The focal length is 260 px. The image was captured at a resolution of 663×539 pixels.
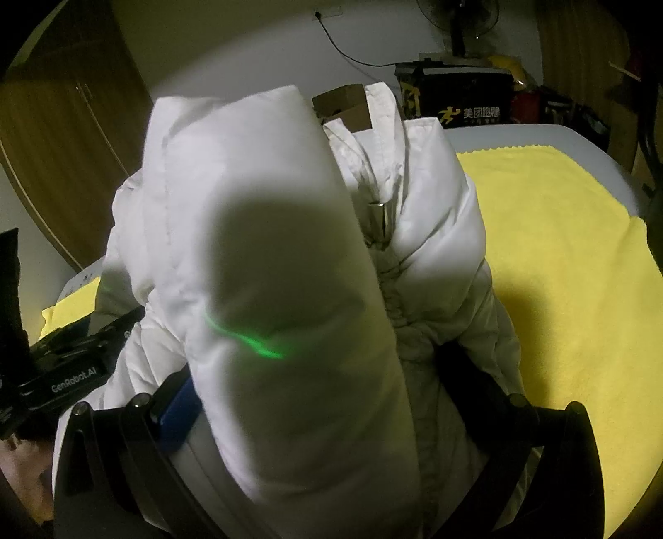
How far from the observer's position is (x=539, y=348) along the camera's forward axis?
11.4 cm

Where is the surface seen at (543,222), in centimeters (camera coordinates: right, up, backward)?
(19.4, 4.8, -16.7)

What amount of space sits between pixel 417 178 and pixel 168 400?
0.339 ft

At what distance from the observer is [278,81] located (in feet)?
3.704

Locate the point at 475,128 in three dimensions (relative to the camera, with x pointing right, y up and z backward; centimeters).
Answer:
(23.0, 23.0, -30.6)

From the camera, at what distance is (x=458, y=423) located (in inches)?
2.57

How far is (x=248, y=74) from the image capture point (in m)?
1.072

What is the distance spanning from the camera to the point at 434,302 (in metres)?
0.075

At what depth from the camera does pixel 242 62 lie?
3.320 ft

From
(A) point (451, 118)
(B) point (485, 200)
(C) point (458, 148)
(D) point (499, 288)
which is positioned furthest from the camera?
(A) point (451, 118)

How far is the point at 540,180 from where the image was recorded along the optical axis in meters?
0.197

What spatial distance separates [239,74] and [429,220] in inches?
63.16

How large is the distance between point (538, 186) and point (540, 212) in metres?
0.047

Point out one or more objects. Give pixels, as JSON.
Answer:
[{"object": "open cardboard box", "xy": [344, 108]}]

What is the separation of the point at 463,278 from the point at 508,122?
145.1cm

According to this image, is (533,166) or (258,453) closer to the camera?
(258,453)

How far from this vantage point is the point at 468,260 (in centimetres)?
7.2

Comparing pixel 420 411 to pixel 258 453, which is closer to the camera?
pixel 258 453
